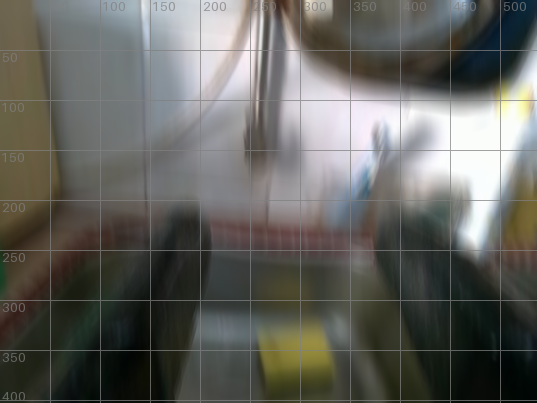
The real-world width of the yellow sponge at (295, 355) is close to 70 millimetres.
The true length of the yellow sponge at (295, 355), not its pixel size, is 100 millimetres.
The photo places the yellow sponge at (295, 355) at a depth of 454 millimetres.
